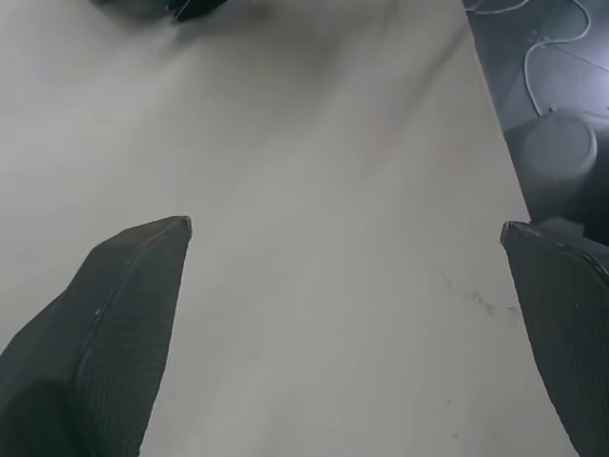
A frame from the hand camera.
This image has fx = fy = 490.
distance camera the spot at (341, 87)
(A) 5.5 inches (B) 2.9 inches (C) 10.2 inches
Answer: C
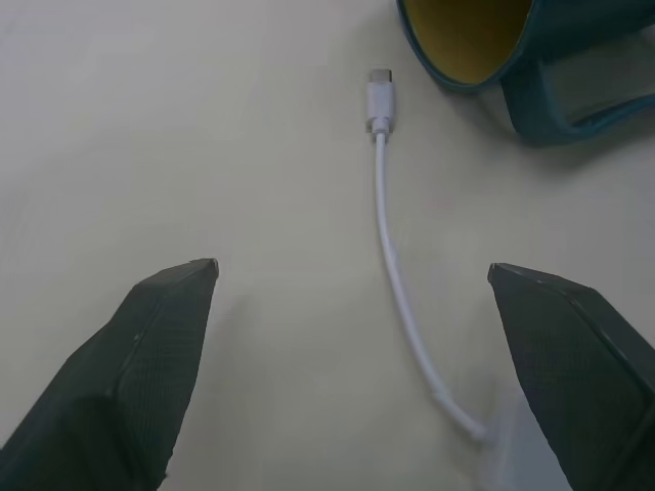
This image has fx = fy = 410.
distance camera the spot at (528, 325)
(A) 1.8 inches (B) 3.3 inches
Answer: B
